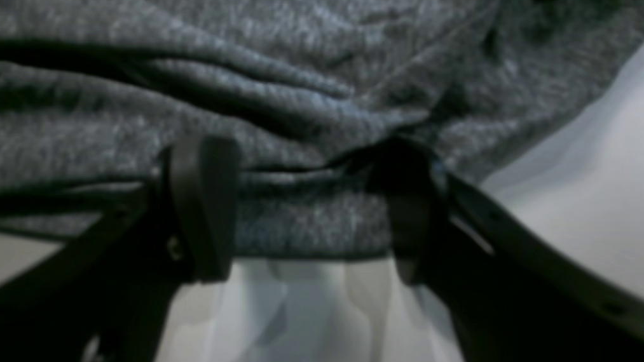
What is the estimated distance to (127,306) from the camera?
0.069 meters

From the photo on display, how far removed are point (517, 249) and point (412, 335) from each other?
68 millimetres

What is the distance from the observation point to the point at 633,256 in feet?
0.398

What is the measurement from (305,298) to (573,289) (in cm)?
8.6

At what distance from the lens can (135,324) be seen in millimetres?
71

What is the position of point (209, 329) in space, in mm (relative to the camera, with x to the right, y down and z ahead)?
(-41, 54, 125)

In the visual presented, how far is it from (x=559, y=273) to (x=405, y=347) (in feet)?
0.242

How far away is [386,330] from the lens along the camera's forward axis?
121 mm

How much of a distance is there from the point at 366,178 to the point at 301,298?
49 millimetres

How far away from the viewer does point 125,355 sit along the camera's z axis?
0.068 m

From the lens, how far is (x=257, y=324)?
12.4 cm

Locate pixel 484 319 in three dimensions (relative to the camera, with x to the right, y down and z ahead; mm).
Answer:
(34, 29, 73)

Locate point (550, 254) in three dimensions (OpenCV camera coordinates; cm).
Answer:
(4.1, 1.3, 6.4)

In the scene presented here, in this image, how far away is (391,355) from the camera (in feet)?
0.390

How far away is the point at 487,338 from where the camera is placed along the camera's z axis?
73 millimetres

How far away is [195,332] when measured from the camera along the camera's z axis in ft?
0.410
